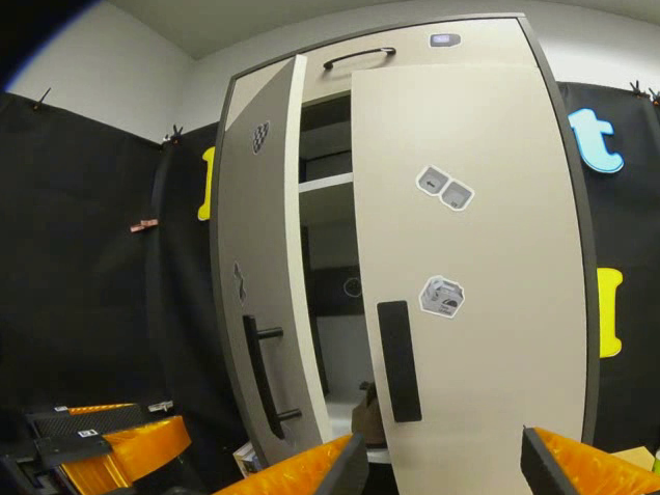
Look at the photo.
Estimate the distance between the camera and the surface at (494, 207). (Unit: millimeters) Leave out the unit. Answer: 328
Estimate depth: the shoe cabinet at (473, 218). (Unit: millimeters) Leave out the unit. Answer: 332
Which is further off, the surface at (526, 400) or the surface at (454, 106)? Answer: surface at (454, 106)
What is the depth value of the surface at (533, 331) in millimeters? Leave out the unit. Answer: 298
Please report the distance between the lens and the surface at (451, 397). (Unit: millimeters) Leave out the unit. Answer: 315
Compute the depth of the surface at (273, 66) in camera coordinates. (Unit: millimeters) Leave out the unit. Answer: 516
I'd like to know the distance between the surface at (494, 207) and the shoe cabinet at (473, 218). (Unit: millimeters) Leave out the unit. Answer: 29
